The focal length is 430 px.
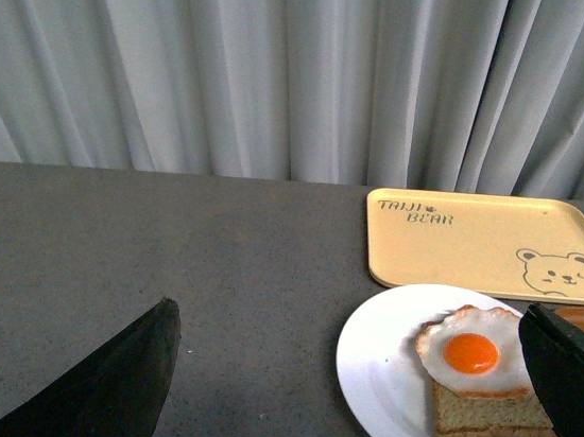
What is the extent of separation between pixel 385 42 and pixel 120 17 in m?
0.363

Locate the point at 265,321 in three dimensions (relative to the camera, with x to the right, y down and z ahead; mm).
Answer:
(-27, 107, 436)

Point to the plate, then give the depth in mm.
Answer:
(378, 362), 375 mm

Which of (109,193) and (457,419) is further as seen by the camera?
(109,193)

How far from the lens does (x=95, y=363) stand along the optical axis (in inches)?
3.01

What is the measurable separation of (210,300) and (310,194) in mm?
279

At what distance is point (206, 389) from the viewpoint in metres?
0.367

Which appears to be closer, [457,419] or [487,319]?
[457,419]

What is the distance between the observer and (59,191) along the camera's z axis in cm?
70.4

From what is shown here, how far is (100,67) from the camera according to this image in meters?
0.659

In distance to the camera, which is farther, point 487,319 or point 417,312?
point 417,312

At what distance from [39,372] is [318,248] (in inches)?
12.78

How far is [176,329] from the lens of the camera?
0.330ft

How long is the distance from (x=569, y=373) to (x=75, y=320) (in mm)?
464

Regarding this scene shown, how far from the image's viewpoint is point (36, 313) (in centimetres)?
45.4

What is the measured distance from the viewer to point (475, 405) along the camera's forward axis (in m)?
0.322

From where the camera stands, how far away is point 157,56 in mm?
639

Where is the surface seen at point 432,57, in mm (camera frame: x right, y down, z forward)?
(199, -227, 592)
